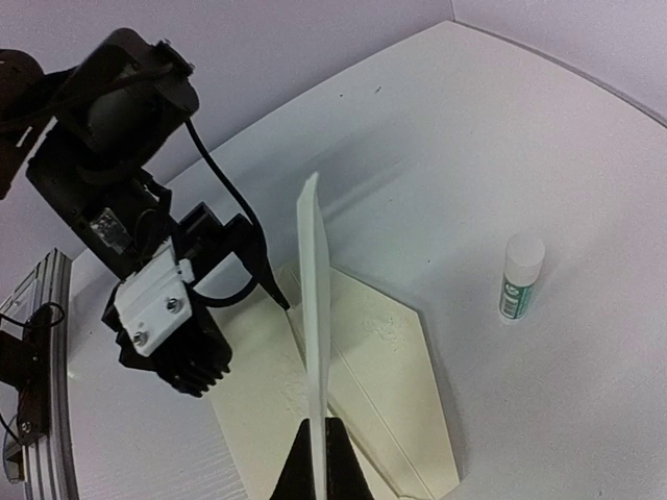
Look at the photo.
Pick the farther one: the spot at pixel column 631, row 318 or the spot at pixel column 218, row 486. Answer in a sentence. In terms of distance to the camera, between the spot at pixel column 631, row 318 and the spot at pixel column 218, row 486 the larger belongs to the spot at pixel column 218, row 486.
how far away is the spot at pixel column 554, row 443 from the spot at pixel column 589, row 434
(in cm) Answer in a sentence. The spot at pixel column 589, row 434 and the spot at pixel column 554, row 443 sit about 2.3 centimeters from each other.
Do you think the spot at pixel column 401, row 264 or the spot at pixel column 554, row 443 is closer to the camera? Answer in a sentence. Of the spot at pixel column 401, row 264 and the spot at pixel column 554, row 443, nearest the camera position is the spot at pixel column 554, row 443.
